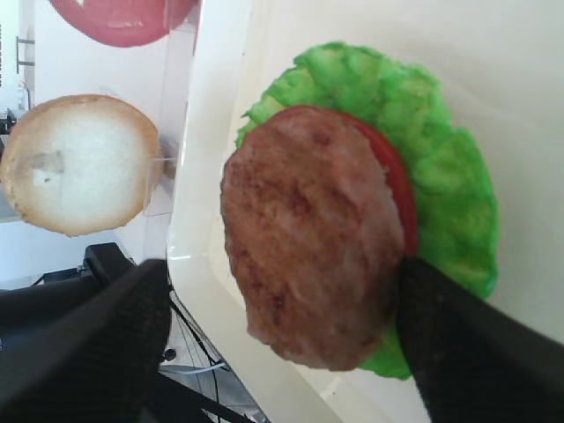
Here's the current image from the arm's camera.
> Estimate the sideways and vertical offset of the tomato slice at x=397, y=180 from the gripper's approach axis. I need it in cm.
right: 3.6 centimeters, up: 2.4 centimeters
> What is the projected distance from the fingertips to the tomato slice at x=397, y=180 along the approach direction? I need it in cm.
around 2.2 centimeters
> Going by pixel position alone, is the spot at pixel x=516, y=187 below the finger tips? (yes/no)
no
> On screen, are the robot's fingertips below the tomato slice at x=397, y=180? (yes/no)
yes
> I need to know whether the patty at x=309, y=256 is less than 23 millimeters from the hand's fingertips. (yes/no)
yes
